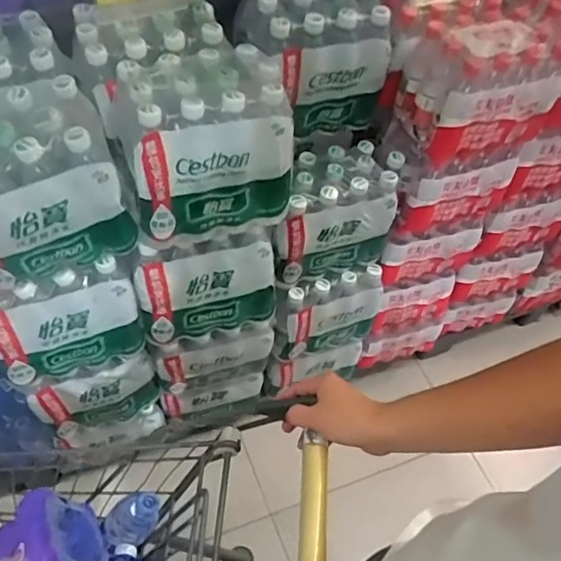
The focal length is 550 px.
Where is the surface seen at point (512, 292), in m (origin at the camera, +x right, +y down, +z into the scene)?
(0.679, 0.039, 1.662)

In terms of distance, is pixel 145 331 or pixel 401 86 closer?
pixel 145 331

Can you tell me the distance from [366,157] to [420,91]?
0.529 feet

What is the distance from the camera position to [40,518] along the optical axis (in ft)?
2.407

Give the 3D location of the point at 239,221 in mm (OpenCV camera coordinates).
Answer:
(-69, -97, 930)

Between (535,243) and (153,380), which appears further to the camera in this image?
(535,243)

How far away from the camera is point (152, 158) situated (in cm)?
78.4

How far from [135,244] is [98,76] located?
0.884 feet

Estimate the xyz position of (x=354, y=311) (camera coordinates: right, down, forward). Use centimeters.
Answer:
(16.9, 7.4, 128.4)

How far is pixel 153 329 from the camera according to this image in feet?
3.356

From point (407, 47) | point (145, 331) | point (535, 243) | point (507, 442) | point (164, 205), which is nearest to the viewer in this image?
point (507, 442)

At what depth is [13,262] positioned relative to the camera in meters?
0.806

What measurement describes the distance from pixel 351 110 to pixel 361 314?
0.449 metres

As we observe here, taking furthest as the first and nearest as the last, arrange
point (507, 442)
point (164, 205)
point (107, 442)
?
1. point (107, 442)
2. point (164, 205)
3. point (507, 442)

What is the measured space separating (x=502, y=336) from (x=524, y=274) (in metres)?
0.385

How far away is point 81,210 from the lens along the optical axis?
2.593 ft

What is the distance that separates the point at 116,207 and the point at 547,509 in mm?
671

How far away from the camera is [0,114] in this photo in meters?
0.746

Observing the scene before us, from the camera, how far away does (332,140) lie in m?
1.239

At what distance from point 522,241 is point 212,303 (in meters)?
0.875

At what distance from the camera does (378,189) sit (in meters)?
1.081

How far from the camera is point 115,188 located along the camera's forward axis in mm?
782

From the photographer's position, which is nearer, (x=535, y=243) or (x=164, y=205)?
(x=164, y=205)
